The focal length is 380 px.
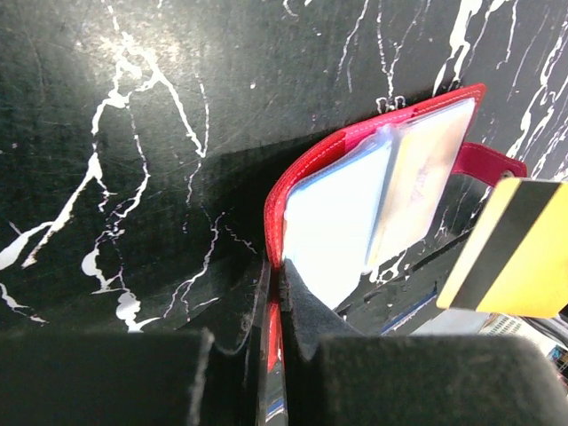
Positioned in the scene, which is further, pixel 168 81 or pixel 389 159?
pixel 389 159

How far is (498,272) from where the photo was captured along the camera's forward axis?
0.160m

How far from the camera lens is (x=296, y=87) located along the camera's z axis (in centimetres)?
13.0

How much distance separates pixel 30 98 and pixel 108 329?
8.4 centimetres

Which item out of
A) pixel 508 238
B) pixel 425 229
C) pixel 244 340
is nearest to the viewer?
pixel 244 340

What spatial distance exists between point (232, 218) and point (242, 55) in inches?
2.32

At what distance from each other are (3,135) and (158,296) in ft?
0.253

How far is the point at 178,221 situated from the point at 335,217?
0.215 feet

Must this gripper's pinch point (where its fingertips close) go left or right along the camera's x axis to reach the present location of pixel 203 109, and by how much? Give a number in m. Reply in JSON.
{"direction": "left", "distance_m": 0.019}

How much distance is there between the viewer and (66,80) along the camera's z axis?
85 mm

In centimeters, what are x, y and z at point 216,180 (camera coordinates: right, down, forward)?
(-2.3, -1.1, 12.9)

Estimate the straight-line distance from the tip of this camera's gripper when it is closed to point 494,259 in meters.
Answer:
0.090

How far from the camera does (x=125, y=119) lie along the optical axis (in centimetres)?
9.9

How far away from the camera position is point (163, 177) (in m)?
0.115

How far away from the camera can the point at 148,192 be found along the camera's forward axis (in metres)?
0.115

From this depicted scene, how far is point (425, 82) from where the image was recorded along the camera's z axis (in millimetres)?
179

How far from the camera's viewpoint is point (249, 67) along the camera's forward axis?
0.114m

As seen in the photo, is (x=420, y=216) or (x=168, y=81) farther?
(x=420, y=216)

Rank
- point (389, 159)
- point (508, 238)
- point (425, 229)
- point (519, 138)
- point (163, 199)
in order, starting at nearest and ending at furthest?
1. point (163, 199)
2. point (508, 238)
3. point (389, 159)
4. point (425, 229)
5. point (519, 138)

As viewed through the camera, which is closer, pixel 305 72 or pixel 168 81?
pixel 168 81

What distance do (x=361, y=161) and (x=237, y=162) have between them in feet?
0.168

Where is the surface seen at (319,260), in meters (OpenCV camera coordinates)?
(0.015, 0.021, 0.167)

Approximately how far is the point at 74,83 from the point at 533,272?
175 mm

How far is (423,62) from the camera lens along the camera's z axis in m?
0.169

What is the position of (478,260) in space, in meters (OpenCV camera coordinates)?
(0.080, 0.019, 0.157)

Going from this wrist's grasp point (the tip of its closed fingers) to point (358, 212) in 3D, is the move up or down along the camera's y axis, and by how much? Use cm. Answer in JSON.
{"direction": "up", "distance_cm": 1.9}

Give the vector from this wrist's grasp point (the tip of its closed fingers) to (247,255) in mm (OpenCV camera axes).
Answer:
(-11, -1, 13)
